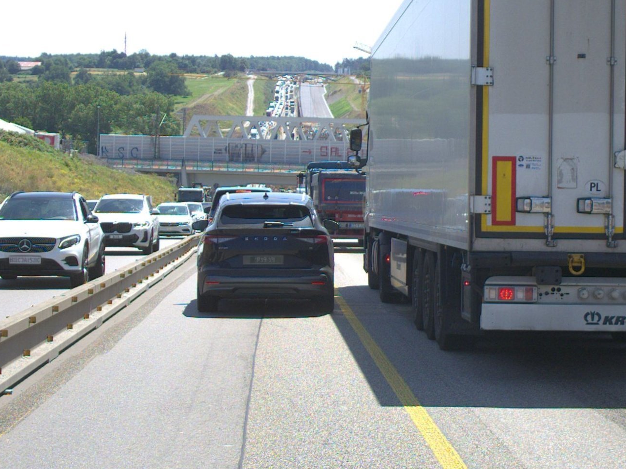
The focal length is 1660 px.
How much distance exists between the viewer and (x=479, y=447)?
10.2 m

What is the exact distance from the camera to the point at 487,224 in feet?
43.6

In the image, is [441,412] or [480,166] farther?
[480,166]

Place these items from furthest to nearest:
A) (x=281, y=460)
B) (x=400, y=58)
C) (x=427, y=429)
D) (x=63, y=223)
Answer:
(x=63, y=223), (x=400, y=58), (x=427, y=429), (x=281, y=460)

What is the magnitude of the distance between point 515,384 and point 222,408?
2.84 meters

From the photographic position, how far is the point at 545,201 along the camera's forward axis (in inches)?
517

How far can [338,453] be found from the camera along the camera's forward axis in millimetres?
9945

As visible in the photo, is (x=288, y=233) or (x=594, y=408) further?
(x=288, y=233)

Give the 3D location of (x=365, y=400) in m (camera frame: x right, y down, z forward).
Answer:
(0.39, 1.25, 12.51)

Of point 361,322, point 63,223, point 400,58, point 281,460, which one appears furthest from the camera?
point 63,223

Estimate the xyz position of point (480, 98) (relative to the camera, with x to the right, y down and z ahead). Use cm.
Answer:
(134, -109, 1330)

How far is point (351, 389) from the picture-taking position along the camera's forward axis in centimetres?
1331

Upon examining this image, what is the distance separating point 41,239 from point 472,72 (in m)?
15.4

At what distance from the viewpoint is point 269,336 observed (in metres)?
18.3

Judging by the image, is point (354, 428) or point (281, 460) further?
point (354, 428)

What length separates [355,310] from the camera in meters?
22.6

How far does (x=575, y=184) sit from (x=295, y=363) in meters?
3.47

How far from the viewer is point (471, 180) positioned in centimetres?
1448

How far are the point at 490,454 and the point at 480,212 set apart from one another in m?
3.79

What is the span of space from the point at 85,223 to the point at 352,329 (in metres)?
10.8

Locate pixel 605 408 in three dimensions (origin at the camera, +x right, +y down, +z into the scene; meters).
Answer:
(2.19, 1.29, 12.43)

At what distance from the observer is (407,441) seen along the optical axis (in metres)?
10.4

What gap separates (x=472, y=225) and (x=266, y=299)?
277 inches
